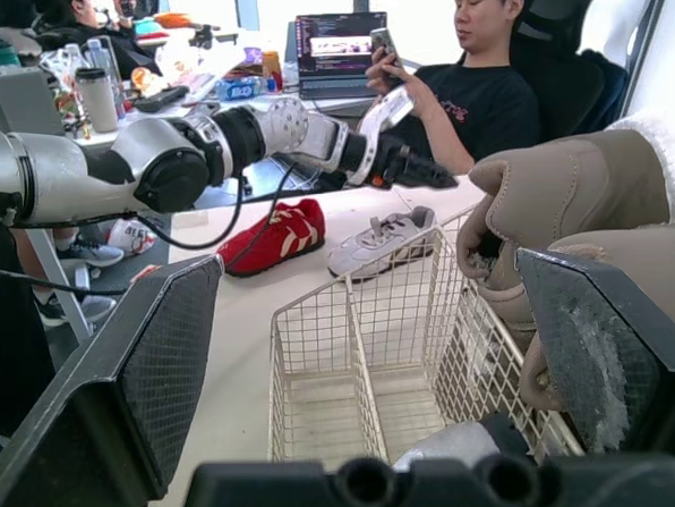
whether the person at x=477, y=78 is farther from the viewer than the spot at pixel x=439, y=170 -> Yes
